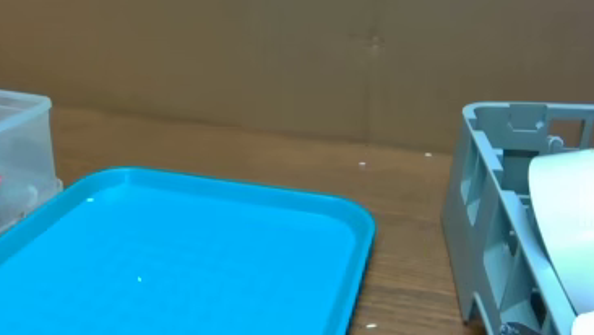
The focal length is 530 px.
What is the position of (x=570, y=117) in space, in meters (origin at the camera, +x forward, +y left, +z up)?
(0.459, -0.223, 0.041)

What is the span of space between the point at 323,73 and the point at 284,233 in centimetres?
23.9

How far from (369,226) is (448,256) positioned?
6.7cm

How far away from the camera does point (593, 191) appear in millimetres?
269

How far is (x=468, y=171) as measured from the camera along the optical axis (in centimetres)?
41.0

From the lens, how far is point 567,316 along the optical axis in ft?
0.744

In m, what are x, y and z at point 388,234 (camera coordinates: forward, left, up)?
(0.469, -0.078, -0.058)

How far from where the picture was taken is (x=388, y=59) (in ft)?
1.961

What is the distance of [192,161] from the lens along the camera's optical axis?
1.970 feet

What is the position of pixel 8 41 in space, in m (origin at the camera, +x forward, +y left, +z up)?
(0.778, 0.453, 0.198)

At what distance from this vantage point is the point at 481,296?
34.0 cm

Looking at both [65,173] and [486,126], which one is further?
[65,173]

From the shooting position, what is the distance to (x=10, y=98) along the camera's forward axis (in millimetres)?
500

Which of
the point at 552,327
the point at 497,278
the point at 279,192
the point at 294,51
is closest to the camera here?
the point at 552,327

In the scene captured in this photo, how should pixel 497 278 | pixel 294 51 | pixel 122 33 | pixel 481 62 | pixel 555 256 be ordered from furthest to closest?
pixel 122 33, pixel 294 51, pixel 481 62, pixel 497 278, pixel 555 256

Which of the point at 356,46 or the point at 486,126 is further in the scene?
the point at 356,46

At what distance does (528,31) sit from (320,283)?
1.107 ft

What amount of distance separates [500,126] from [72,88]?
1.981ft

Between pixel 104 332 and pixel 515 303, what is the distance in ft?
0.842

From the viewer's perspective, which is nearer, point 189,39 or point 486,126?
point 486,126

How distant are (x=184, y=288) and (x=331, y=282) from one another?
0.367 ft

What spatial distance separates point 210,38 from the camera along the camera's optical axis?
0.655 meters

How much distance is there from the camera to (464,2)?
549 mm
